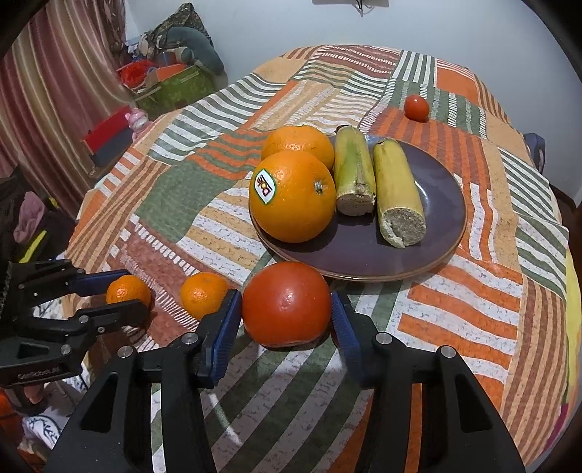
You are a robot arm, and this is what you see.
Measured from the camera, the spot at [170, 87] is 41.1 in away.
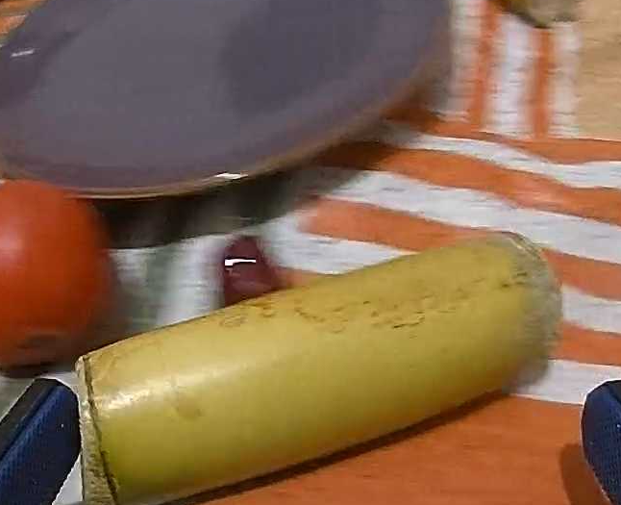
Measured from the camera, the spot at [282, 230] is 6.8 in away.
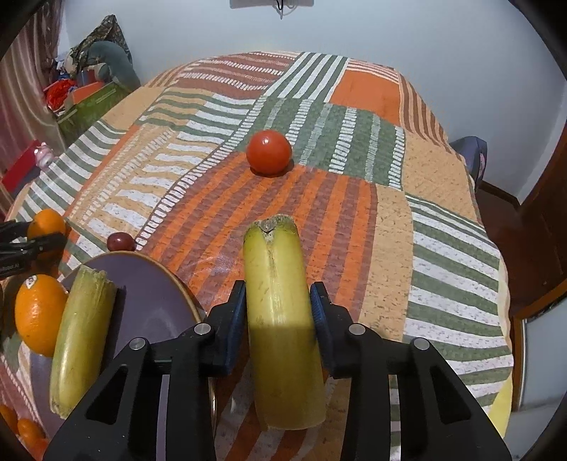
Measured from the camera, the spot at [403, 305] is 5.0 in away.
